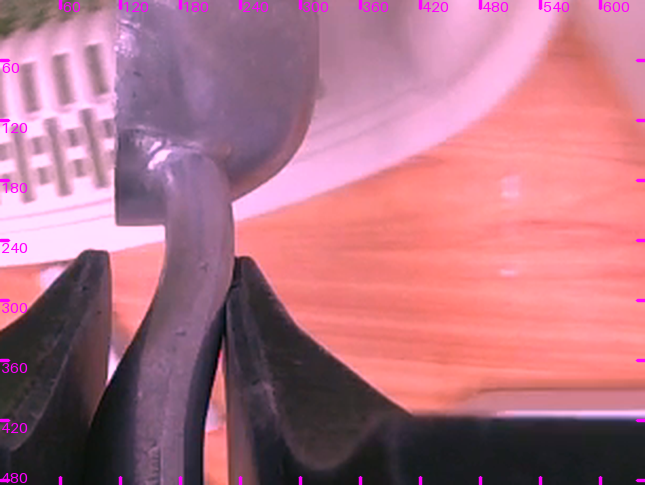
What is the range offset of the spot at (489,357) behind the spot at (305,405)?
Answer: The gap is 10.3 inches.
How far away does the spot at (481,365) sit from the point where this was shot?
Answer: It's about 13.7 inches away.
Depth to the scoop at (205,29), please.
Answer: The depth is 5.4 inches.
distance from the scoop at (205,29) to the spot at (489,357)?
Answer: My estimate is 9.4 inches.
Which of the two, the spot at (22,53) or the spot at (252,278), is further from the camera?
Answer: The spot at (22,53) is deeper.
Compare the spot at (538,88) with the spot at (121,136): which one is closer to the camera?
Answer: Closer: the spot at (121,136)
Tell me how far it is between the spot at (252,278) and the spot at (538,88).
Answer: Roughly 8.4 inches in a straight line.
